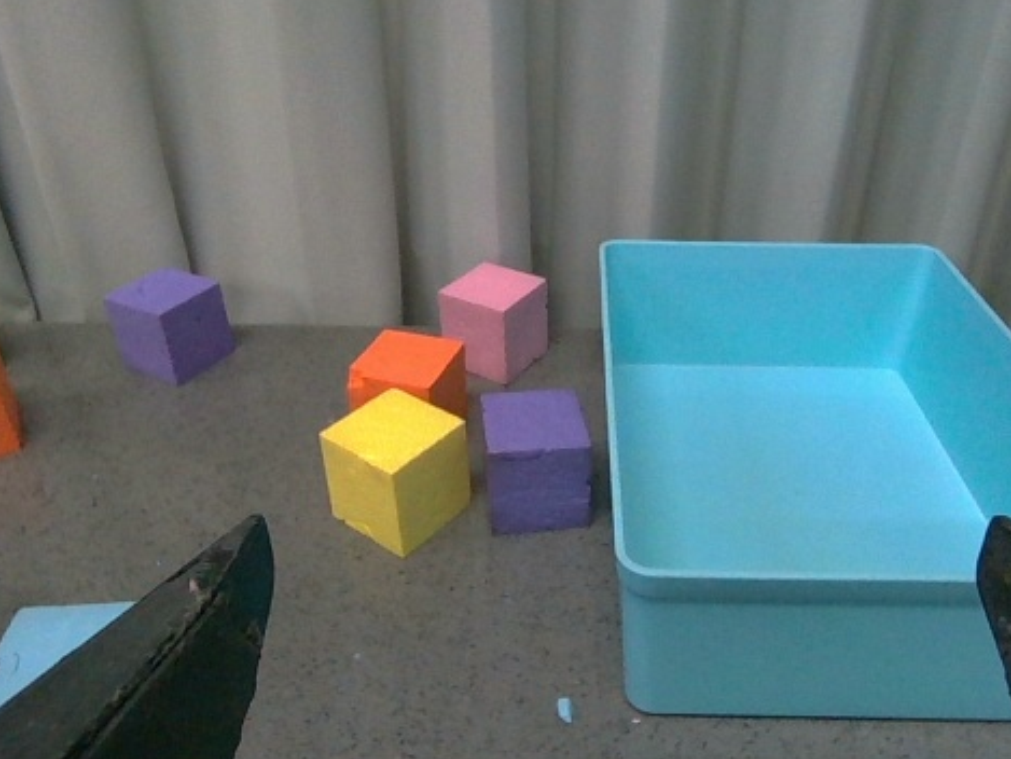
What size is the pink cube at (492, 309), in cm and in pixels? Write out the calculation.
Actual size ≈ 9.1 cm
Edge pixels: (492, 264), (492, 378)
Size in the image = 378 - 264 = 114 px
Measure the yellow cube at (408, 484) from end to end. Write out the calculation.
Actual size ≈ 8.5 cm
Edge pixels: (358, 408), (439, 530)
Size in the image = √((439 - 358)² + (530 - 408)²) = 146 px
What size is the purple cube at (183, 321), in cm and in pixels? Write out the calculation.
Actual size ≈ 8.3 cm
Edge pixels: (117, 344), (223, 308)
Size in the image = √((223 - 117)² + (344 - 308)²) = 112 px
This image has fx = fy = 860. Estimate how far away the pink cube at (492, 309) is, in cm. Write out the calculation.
Depth = focal length · actual size / size in the image = 860 · 9.1 / 114 = 68.6 cm
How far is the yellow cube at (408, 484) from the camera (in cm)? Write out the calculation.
Depth = focal length · actual size / size in the image = 860 · 8.5 / 146 = 50.1 cm
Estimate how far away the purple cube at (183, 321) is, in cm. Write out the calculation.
Depth = focal length · actual size / size in the image = 860 · 8.3 / 112 = 63.7 cm
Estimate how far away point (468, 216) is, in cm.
68.9
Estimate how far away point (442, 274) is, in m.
0.731
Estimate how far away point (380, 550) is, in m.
0.492
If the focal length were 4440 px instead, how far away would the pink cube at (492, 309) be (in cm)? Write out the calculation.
Depth = focal length · actual size / size in the image = 4440 · 9.1 / 114 = 354.4 cm
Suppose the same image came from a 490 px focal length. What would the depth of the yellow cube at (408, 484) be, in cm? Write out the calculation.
Depth = focal length · actual size / size in the image = 490 · 8.5 / 146 = 28.5 cm
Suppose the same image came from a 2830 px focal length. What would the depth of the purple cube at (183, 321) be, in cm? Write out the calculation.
Depth = focal length · actual size / size in the image = 2830 · 8.3 / 112 = 209.7 cm
